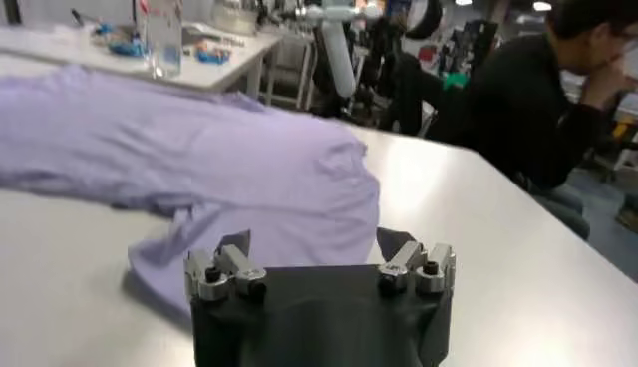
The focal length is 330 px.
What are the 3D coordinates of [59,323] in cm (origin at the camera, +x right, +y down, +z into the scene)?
(-19.6, 10.1, 24.4)

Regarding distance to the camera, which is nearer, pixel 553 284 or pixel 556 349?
pixel 556 349

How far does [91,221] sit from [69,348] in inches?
5.80

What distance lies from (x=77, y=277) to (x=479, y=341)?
0.370m

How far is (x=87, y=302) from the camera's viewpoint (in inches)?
10.35

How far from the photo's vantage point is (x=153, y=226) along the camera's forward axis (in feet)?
1.171

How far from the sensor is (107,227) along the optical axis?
13.34 inches

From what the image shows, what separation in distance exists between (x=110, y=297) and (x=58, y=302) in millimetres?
35

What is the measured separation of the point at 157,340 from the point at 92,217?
6.83 inches

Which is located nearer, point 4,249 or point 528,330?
point 4,249

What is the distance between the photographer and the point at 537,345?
32.9 centimetres

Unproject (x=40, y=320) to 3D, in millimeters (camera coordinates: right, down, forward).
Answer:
(-209, 98, 243)

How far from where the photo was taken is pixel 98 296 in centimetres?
26.9

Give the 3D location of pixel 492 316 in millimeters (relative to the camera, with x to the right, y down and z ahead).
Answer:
(181, 137, 349)

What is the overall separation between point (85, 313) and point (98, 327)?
0.062ft

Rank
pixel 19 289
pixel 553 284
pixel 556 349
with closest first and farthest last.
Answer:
pixel 19 289 < pixel 556 349 < pixel 553 284

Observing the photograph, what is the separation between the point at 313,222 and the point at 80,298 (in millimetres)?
248

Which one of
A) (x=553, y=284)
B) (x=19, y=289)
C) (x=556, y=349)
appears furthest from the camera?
(x=553, y=284)

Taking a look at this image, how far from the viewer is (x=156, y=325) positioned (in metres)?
0.259

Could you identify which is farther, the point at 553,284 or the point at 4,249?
the point at 553,284

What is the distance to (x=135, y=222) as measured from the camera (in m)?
0.356

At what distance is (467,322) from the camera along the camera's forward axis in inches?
13.12

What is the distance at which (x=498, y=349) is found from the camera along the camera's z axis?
1.026ft
